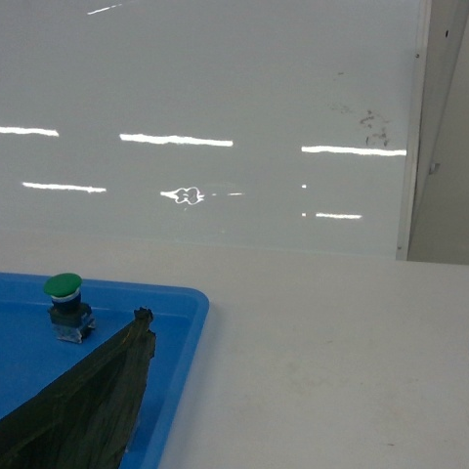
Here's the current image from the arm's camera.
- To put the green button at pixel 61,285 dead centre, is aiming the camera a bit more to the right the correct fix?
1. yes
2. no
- 2
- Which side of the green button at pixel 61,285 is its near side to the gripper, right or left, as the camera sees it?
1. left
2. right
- 2
